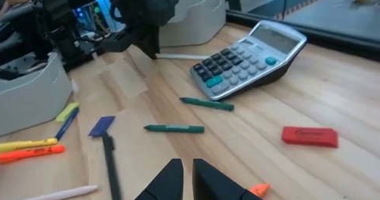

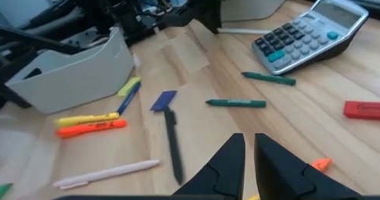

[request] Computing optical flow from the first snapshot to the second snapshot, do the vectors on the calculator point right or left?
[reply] Right
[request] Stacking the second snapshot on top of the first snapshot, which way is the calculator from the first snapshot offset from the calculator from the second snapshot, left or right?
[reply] Left
